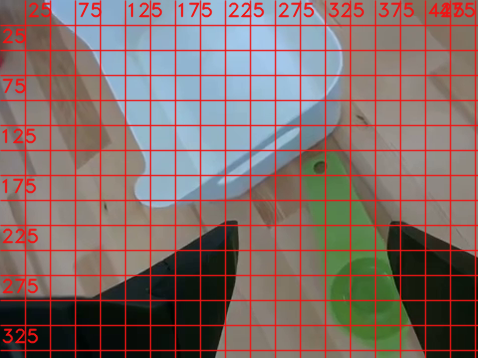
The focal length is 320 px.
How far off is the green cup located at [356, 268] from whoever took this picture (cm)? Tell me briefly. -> Close to 20.6 centimetres.
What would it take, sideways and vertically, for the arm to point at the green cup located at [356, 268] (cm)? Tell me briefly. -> Shift it 3.6 centimetres to the right and 7.0 centimetres down.
